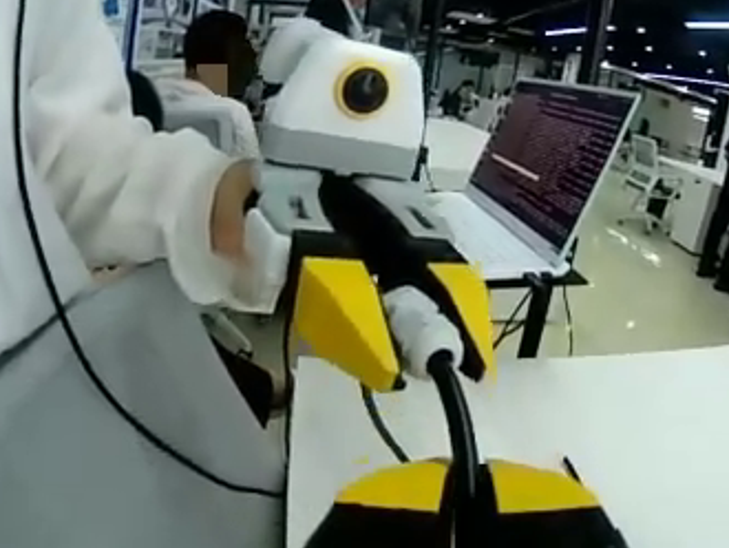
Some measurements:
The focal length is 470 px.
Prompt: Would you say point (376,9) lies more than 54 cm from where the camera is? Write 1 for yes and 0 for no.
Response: 1

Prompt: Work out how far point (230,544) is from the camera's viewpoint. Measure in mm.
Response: 313 mm

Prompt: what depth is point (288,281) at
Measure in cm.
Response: 16.9 cm

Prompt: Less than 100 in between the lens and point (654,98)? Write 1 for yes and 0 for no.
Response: 0

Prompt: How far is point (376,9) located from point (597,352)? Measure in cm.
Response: 178.2 cm

